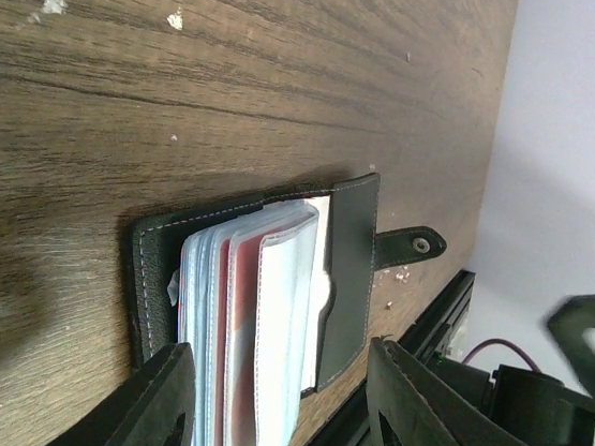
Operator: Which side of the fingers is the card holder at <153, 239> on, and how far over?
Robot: 3.4 cm left
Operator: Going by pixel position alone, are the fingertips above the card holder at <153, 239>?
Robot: no
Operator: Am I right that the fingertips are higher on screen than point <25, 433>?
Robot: yes
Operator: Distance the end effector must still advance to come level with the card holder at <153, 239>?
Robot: around 2.6 cm
